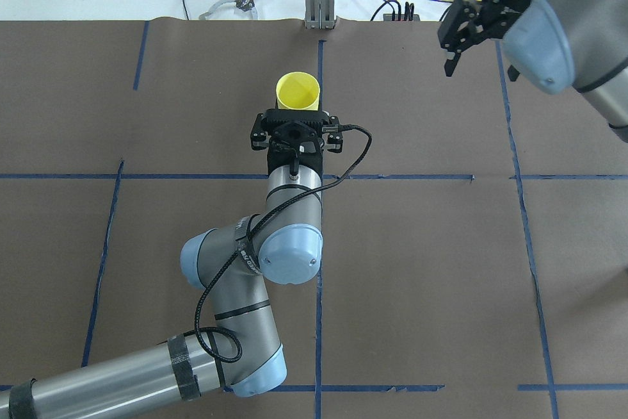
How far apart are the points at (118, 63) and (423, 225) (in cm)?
75.1
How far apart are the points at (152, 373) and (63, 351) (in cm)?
35.1
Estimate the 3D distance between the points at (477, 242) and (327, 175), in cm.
31.8
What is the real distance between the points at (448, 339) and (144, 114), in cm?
75.7
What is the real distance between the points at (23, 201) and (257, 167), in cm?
45.5
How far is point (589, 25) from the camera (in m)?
0.364
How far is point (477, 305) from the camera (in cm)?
81.0
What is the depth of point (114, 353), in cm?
77.3
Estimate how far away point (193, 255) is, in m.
0.590
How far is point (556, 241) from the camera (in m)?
0.854
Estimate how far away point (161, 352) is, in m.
0.545
